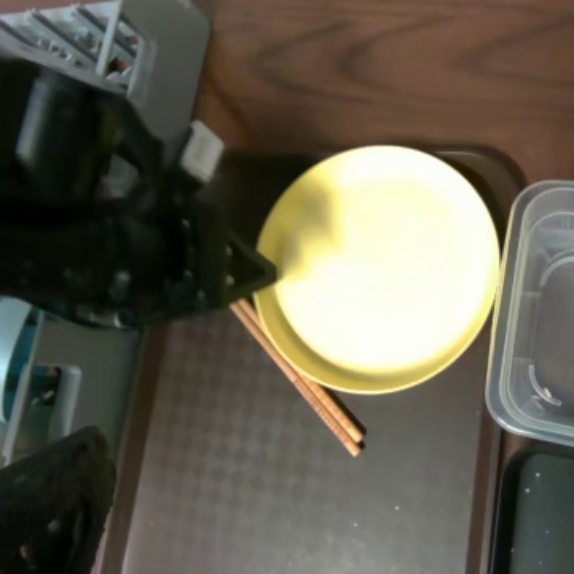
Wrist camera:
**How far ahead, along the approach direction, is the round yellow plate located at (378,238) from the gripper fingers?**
310 millimeters.

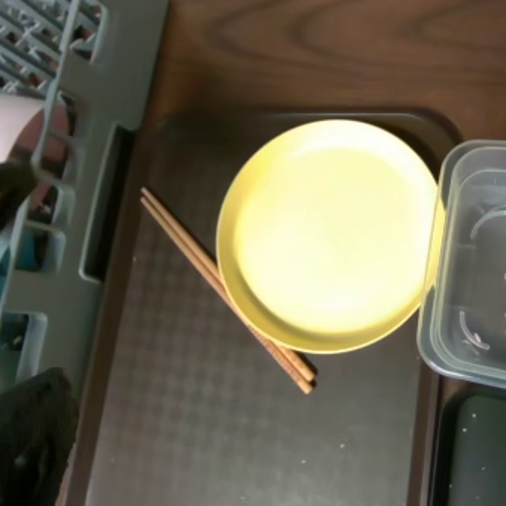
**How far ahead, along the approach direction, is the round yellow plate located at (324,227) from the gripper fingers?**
295 millimeters.

